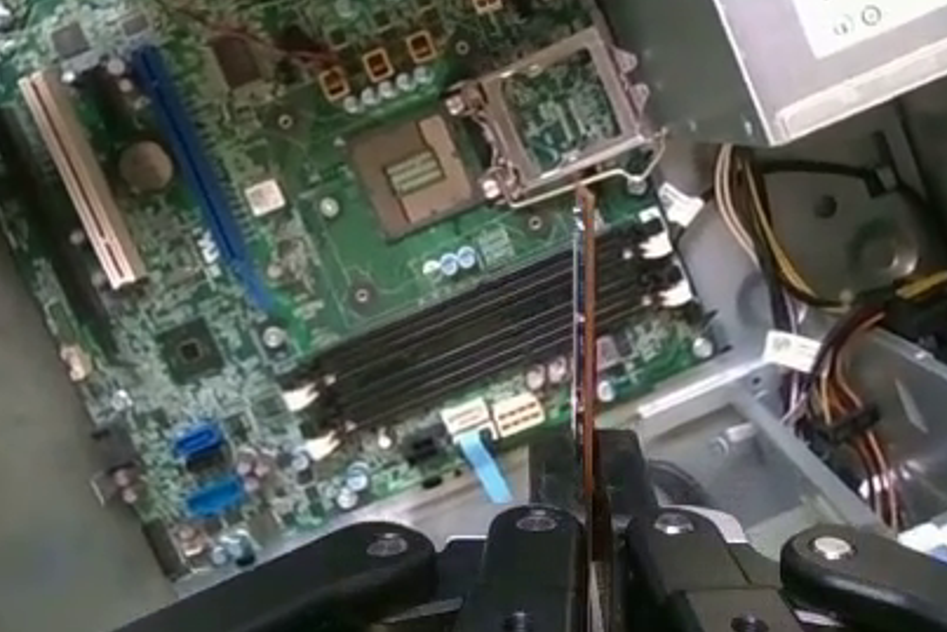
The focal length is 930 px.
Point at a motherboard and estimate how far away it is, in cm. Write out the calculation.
Location: (278, 165)
Endpoints: (48, 325), (635, 85)
Apparent span = sqrt((635 - 48)**2 + (325 - 85)**2) = 634 px
Actual span ~ 24.8 cm
Depth = focal length * actual span / apparent span = 930 * 24.8 / 634 = 36.4 cm
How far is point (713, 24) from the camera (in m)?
0.235
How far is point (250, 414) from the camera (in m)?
0.372
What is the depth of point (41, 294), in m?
0.364
